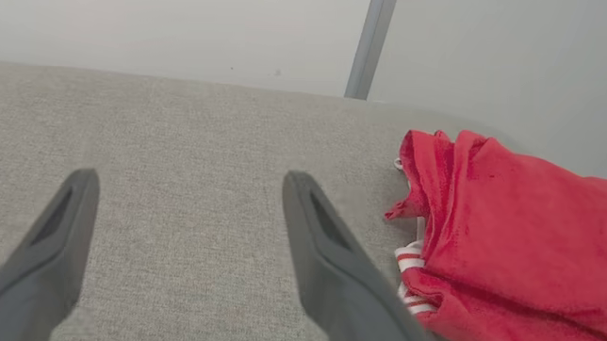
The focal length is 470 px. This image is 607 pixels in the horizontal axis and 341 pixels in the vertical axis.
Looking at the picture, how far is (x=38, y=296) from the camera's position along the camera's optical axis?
7.5 cm

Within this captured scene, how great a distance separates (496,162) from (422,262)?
0.09 m

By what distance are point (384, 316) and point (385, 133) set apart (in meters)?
0.38

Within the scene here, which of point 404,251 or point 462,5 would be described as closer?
point 404,251

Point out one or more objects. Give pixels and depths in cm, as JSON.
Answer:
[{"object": "garment", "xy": [561, 272], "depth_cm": 28.7}]

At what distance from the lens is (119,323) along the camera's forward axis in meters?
0.22

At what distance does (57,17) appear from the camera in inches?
21.77

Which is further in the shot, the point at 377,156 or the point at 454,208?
the point at 377,156

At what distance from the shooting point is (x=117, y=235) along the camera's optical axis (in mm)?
257

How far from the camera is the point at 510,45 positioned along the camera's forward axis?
0.76 meters

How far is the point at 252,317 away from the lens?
9.60 inches

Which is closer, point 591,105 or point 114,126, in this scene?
point 114,126

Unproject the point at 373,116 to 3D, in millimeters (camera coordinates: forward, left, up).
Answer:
(472, -65, 53)

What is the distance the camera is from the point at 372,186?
0.36m

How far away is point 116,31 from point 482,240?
501 mm

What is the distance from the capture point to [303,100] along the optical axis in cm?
46.6

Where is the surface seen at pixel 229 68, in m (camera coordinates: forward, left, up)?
(0.644, 0.101, 0.142)

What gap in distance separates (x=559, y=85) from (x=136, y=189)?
73.0 cm
